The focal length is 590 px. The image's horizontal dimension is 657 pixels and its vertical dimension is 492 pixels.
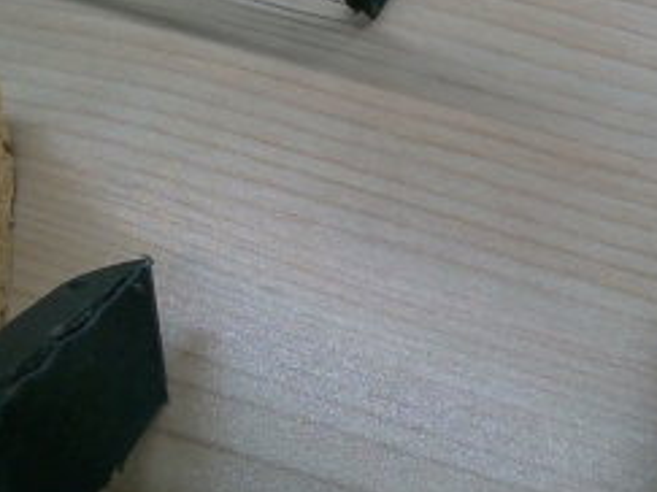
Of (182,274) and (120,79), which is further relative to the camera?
(120,79)

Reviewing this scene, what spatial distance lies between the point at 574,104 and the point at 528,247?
35 mm

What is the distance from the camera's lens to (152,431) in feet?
0.321

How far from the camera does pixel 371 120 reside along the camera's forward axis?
0.393 ft

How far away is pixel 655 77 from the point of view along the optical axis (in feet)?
0.385

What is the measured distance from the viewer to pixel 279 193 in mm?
114

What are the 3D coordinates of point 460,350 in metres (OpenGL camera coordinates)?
(0.022, -0.018, -0.097)

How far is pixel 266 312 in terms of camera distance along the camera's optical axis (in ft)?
0.343

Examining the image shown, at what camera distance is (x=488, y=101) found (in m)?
0.119

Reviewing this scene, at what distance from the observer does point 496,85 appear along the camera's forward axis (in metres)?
0.120

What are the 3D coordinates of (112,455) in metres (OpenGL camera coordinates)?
(-0.026, -0.026, -0.075)

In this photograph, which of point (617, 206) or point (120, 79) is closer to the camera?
point (617, 206)

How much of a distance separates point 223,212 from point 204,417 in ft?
0.124

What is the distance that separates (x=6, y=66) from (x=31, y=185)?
3.4 cm

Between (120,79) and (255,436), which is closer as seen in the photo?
(255,436)

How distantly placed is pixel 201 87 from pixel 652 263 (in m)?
0.097

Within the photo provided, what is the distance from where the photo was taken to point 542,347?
0.315 ft

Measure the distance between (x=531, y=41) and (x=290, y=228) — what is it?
0.068 m

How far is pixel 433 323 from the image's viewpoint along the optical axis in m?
0.100

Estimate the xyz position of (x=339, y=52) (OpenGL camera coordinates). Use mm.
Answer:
(3, 42, -129)

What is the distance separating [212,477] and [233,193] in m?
0.051
